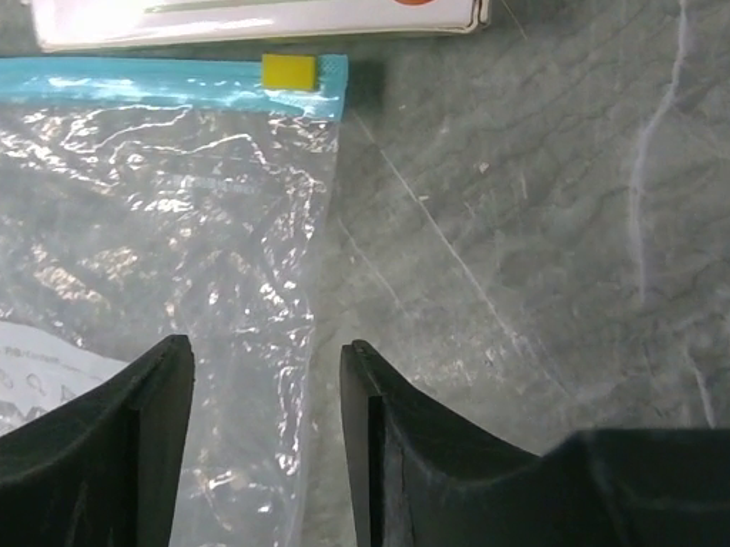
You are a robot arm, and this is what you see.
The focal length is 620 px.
Prompt: Report the depth value at the spot at <160, 96>.
Response: approximately 17.8 centimeters

Prompt: Determine the distance from the spot at <657, 208> to the spot at <374, 110>.
Response: approximately 7.6 centimeters

Prompt: How far back from the lens is the spot at <298, 87>?
Response: approximately 16.1 centimeters

